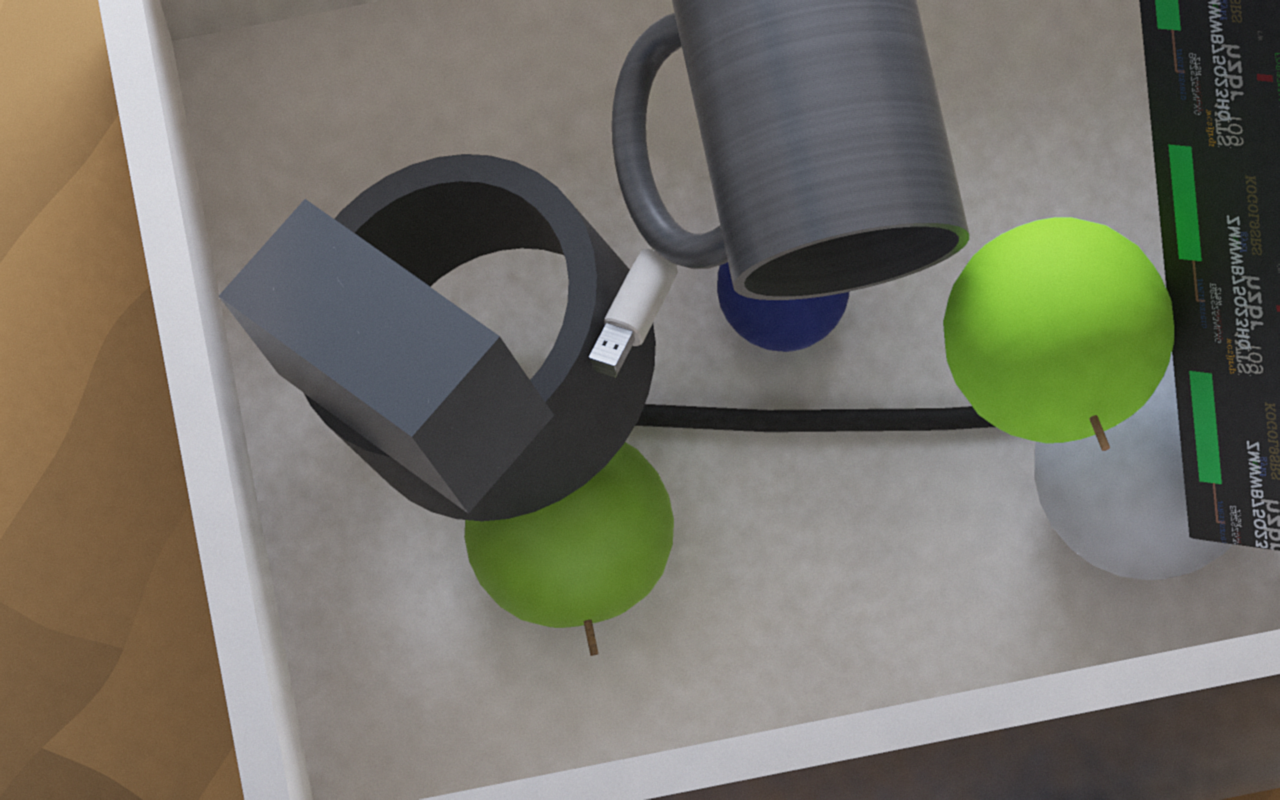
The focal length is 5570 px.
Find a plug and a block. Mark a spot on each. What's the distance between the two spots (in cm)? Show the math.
Plug: at (633, 311), depth ~ 154.1 cm
Block: at (387, 355), depth ~ 150.0 cm
Offset across the image ~ 6.7 cm
Depth offset = 154.1 - 150.0 = 4.1 cm
Straight-line distance = sqrt(offset across the image**2 + depth offset**2) = sqrt(6.7**2 + 4.1**2) = 7.9 cm
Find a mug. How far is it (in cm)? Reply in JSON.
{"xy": [799, 144], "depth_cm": 148.4}
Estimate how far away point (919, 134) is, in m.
1.493
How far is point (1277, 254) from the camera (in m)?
1.504
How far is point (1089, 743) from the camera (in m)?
1.494
